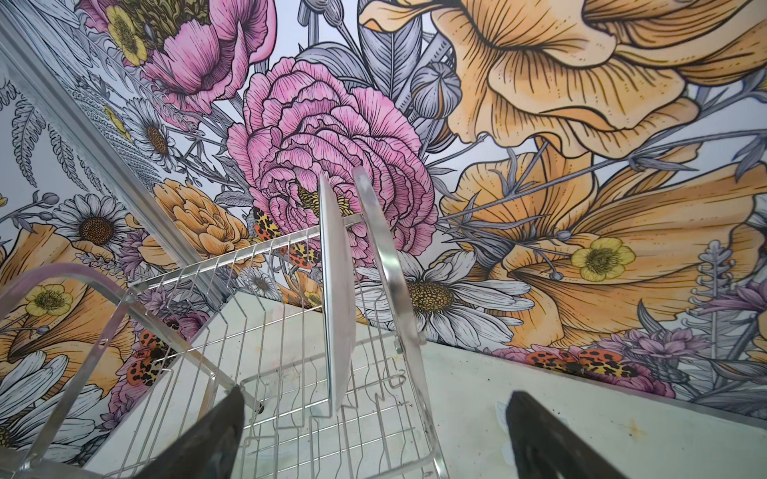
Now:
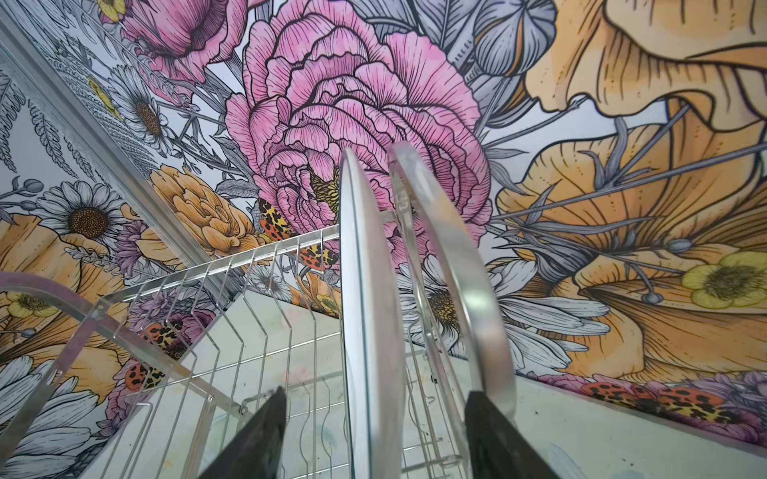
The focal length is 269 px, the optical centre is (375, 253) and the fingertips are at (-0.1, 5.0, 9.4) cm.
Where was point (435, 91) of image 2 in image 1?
[389, 127]
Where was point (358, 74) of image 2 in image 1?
[333, 113]
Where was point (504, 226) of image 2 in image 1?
[448, 224]
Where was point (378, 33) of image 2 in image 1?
[346, 86]
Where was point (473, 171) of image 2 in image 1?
[421, 184]
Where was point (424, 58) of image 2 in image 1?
[379, 104]
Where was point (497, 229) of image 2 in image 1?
[443, 227]
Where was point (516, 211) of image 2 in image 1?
[455, 213]
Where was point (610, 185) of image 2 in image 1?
[512, 193]
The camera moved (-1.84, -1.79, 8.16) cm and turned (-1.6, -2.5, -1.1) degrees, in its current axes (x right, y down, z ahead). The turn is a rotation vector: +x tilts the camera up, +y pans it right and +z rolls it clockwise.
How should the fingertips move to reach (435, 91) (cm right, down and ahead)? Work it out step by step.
In image 1: (389, 127)
Lens distortion: small
With the camera's turn undone = (389, 127) rotated by (1.6, 2.5, 1.1) degrees = (404, 118)
Disparity in x = 404 − 435 = -31 px
Pixels from centre = 404 − 375 = 29 px
Depth = (focal length × move right − pixels from centre × move ahead) ÷ disparity = (269 × (-1.84) − 29 × 8.16) ÷ (-31) = (-494.96 − 236.64) ÷ (-31) = -731.6 ÷ (-31) = 23.6 cm
Right of the camera ≈ 5.3 cm
Down from the camera ≈ -13.4 cm
Offset = (right, down, depth) − fingertips = (5.3, -13.4, 23.6) − (-0.1, 5.0, 9.4) = (5.4, -18.4, 14.2) cm
Between the fingers? no
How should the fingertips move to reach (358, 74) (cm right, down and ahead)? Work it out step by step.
In image 1: (333, 113)
Lens distortion: small
With the camera's turn undone = (333, 113) rotated by (1.6, 2.5, 1.1) degrees = (347, 103)
Disparity in y = 103 − 74 = 29 px
Pixels from centre = 103 − 253 = -150 px
Depth = (focal length × move down − pixels from centre × move ahead) ÷ disparity = (269 × (-1.79) − (-150) × 8.16) ÷ 29 = (-481.51 − (-1224)) ÷ 29 = 742.49 ÷ 29 = 25.6 cm
Right of the camera ≈ -1.7 cm
Down from the camera ≈ -16.0 cm
Offset = (right, down, depth) − fingertips = (-1.7, -16.0, 25.6) − (-0.1, 5.0, 9.4) = (-1.6, -21.0, 16.2) cm
Between the fingers? no
